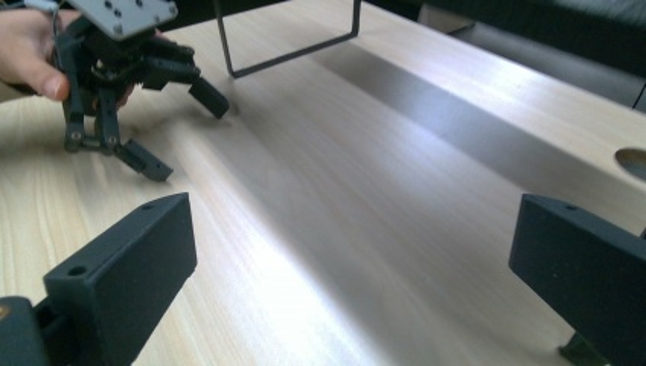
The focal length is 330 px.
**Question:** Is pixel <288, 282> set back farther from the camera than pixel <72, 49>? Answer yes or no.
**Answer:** no

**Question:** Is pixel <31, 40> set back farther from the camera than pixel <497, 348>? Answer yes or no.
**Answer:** yes

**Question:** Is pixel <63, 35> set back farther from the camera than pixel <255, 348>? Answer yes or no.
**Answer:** yes

